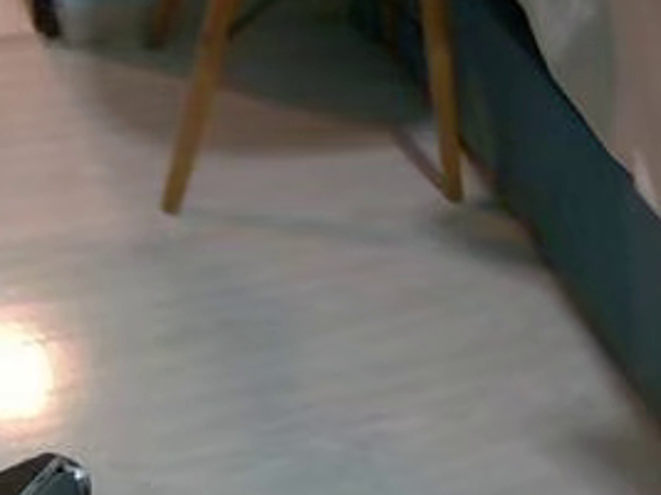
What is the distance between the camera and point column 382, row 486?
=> Roughly 944 mm from the viewpoint.
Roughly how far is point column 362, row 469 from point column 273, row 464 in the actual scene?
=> Straight line: 85 mm.
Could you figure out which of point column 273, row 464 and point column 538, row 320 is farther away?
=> Point column 538, row 320 is deeper.
